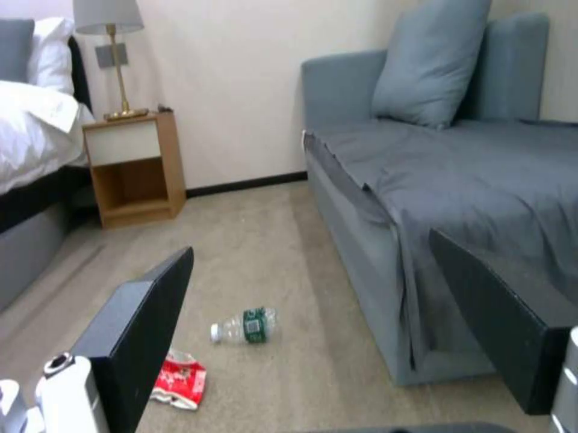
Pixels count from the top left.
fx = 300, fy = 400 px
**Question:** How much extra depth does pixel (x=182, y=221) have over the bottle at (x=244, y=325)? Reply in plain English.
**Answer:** It's 2.9 ft farther away.

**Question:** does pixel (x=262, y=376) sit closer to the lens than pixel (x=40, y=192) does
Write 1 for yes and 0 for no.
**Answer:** 1

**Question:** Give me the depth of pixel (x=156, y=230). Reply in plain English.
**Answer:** About 5.1 ft from the camera.

